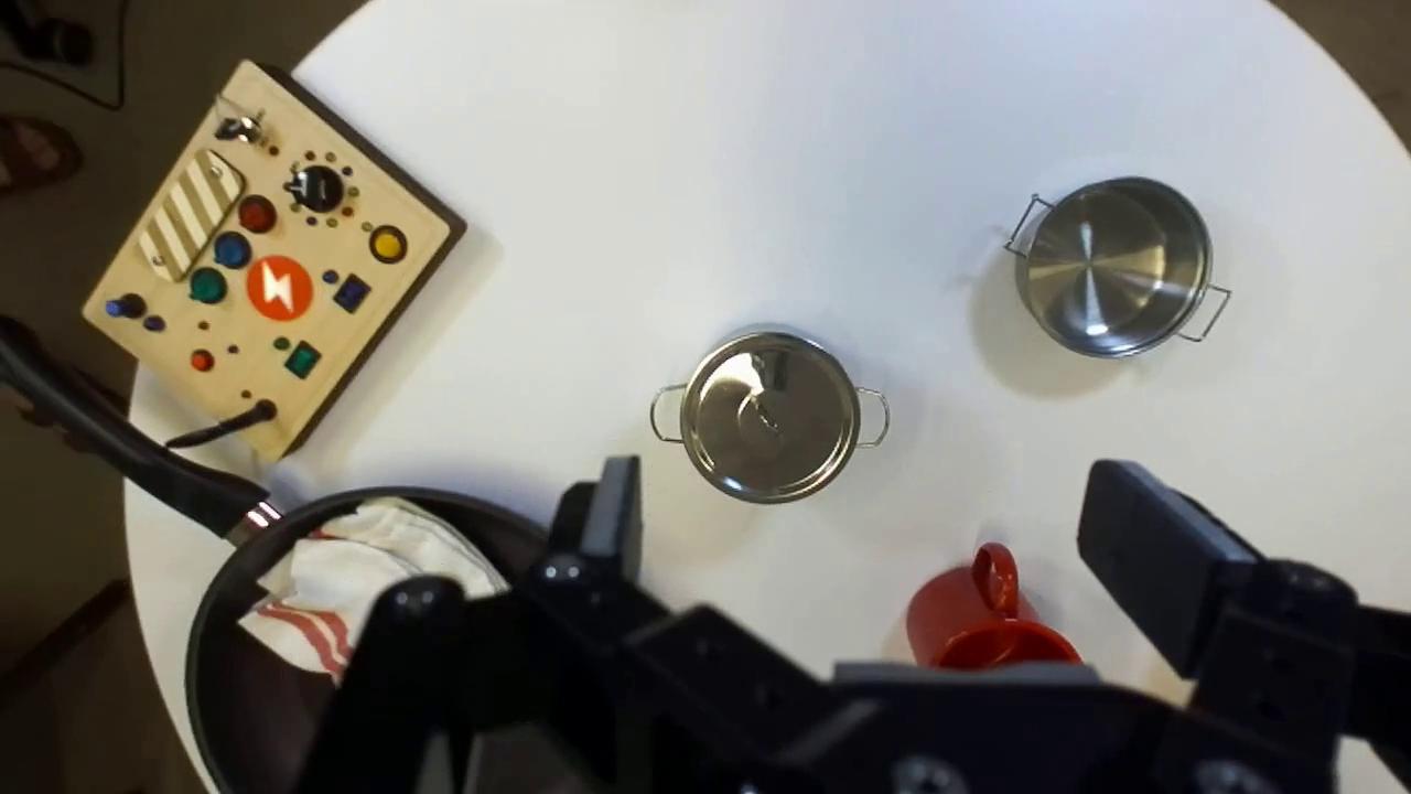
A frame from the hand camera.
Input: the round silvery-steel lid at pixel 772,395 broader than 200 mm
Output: no
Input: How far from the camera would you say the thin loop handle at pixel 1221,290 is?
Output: The thin loop handle at pixel 1221,290 sits about 476 mm away.
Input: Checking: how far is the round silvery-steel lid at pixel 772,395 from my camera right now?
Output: It's 444 mm away.
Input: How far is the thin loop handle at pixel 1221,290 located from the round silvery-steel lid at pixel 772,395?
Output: Approximately 276 mm.
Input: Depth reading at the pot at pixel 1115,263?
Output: 468 mm from the camera.
